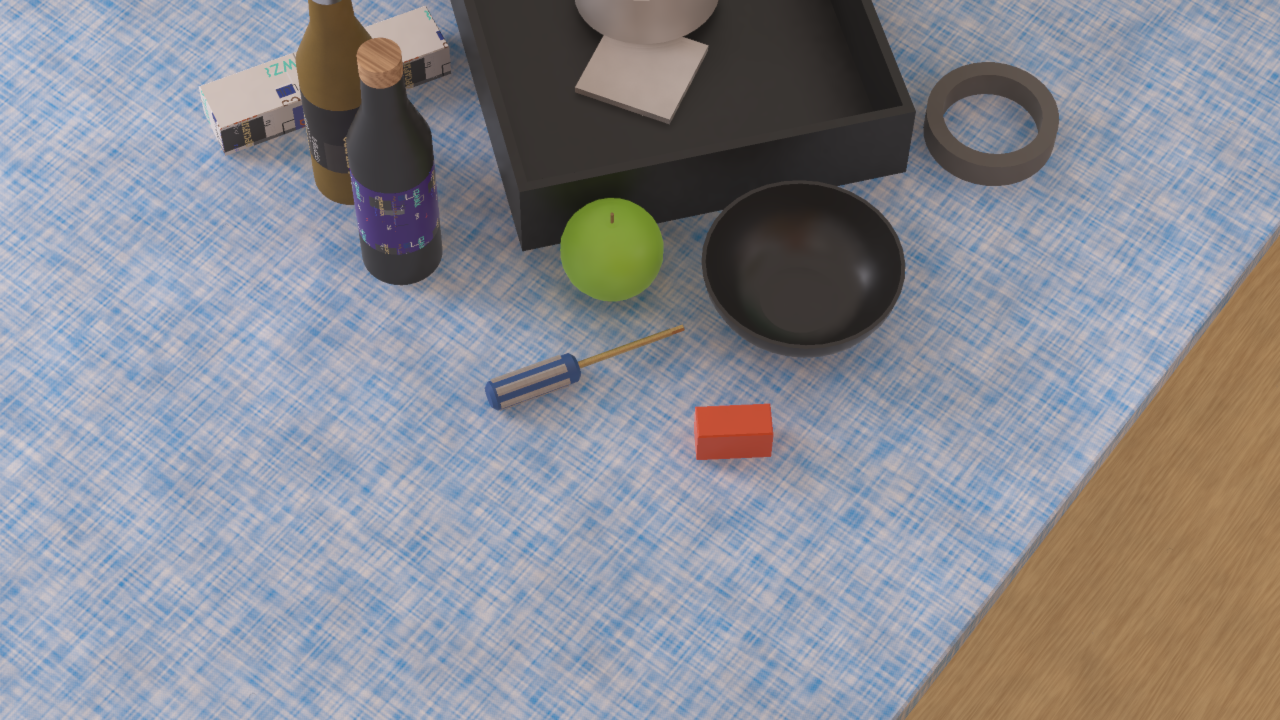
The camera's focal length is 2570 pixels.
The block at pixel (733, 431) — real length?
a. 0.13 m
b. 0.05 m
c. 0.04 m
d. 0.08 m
b
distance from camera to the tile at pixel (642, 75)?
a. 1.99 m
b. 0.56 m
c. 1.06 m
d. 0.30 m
a
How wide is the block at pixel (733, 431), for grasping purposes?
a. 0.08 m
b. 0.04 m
b
